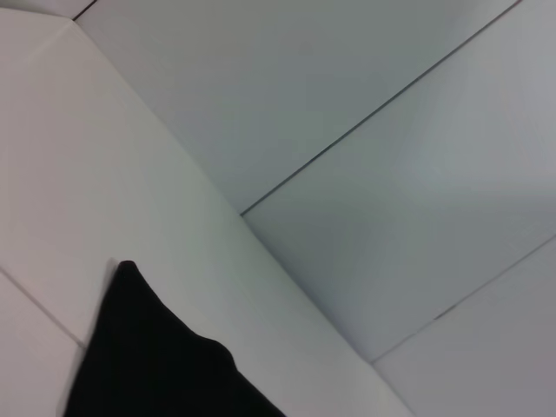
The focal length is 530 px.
estimated 3D distance, point (23, 93) to the black shirt at (148, 356):
11.0 inches
spatial distance point (260, 50) to point (109, 191):
17.5 inches
point (23, 93) observed depth:
19.0 inches
distance between point (90, 146) and point (429, 166):
22.8 inches
